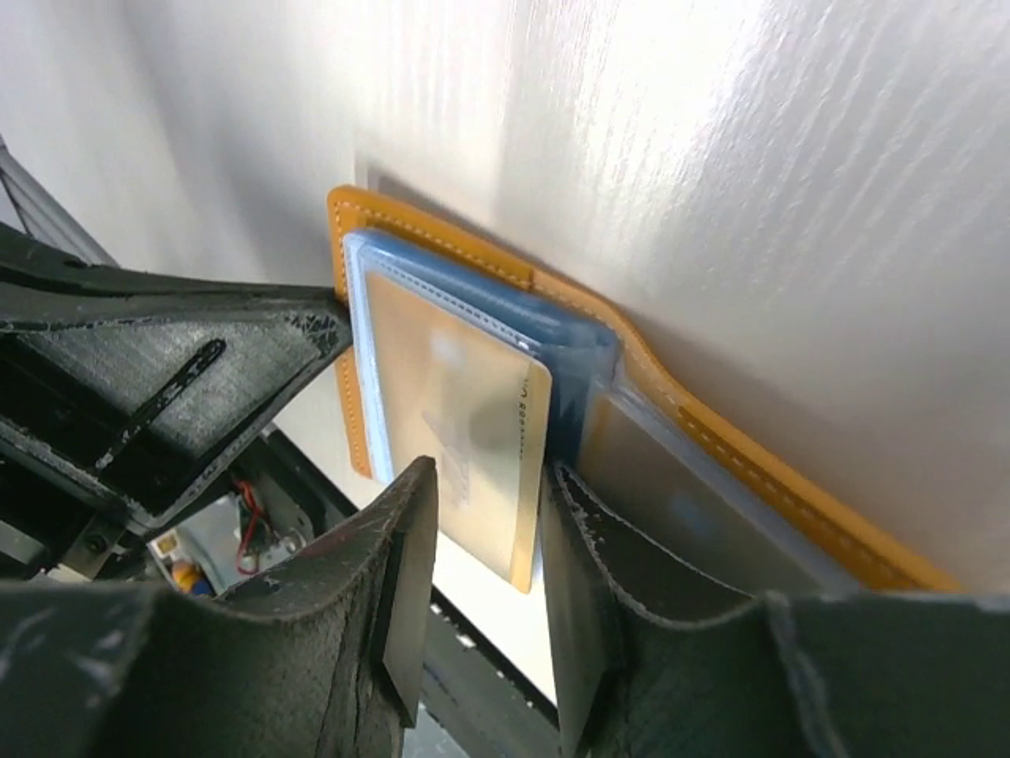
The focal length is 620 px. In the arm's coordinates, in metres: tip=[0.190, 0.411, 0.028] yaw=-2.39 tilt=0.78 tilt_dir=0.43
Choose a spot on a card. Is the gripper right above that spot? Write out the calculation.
Card: at (464, 395)
Where the gripper would land: (490, 467)
Gap right in the picture ≈ -0.008 m
Gap up in the picture ≈ 0.018 m
Picture right, in the arm's axes = (cos(yaw), sin(yaw)) = (cos(-2.39), sin(-2.39)) = (-0.731, -0.683)
Picture up, in the arm's axes = (-sin(yaw), cos(yaw)) = (0.683, -0.731)
Move = gap right · picture right + gap up · picture up = -0.008 · (-0.731, -0.683) + 0.018 · (0.683, -0.731) = (0.018, -0.008) m
New position = tip + move = (0.190, 0.411) + (0.018, -0.008) = (0.208, 0.403) m
Distance to move = √(0.018² + (-0.008)²) = 0.01970 m
Lined up (within 0.02 m)? 0.01970 < 0.02, so yes
